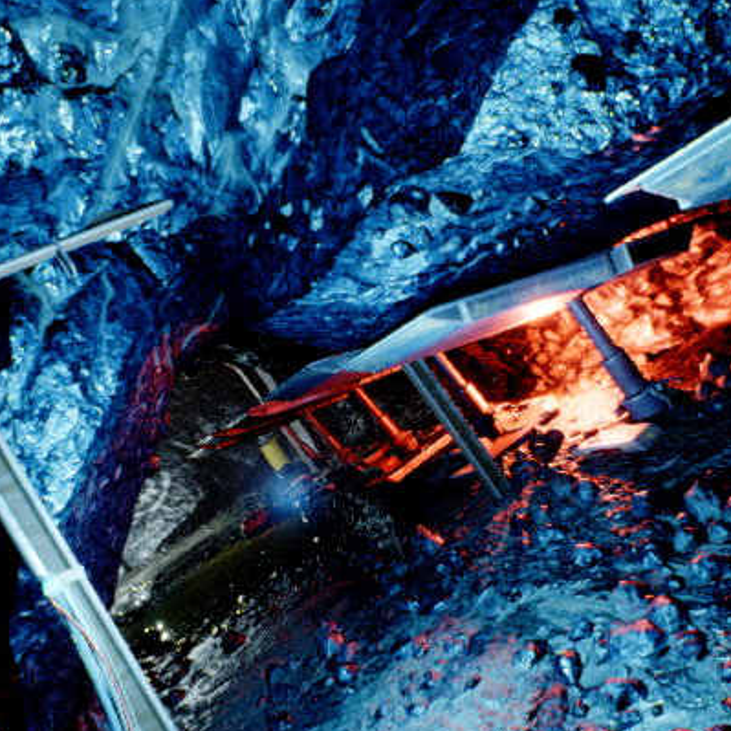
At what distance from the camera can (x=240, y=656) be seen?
20.8 ft

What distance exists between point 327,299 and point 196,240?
1394mm

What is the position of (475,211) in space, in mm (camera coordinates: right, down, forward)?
(635, -845, 3443)

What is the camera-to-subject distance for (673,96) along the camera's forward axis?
2.26 metres

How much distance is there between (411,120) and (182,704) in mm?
6065

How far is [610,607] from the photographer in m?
3.50

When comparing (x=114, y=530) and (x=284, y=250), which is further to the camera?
(x=114, y=530)

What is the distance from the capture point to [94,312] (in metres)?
3.99

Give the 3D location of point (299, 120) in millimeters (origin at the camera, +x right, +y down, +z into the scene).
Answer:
(-347, -1320, 3502)

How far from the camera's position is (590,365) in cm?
860

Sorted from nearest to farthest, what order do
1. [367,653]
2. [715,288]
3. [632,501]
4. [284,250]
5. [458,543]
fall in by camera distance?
[284,250] < [632,501] < [367,653] < [458,543] < [715,288]

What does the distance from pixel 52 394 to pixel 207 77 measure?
80.1 inches

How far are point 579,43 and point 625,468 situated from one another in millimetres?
3721

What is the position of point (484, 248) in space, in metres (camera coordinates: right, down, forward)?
(0.75, -0.70, 3.73)

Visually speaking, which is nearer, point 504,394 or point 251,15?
point 251,15

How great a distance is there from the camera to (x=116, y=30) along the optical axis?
307cm

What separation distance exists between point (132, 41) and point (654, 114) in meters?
2.48

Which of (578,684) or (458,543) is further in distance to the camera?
(458,543)

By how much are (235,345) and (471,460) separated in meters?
4.23

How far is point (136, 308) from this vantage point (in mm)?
4226

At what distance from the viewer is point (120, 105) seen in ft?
10.9

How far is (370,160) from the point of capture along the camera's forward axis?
128 inches

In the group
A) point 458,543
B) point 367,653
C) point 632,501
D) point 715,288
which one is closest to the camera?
point 632,501
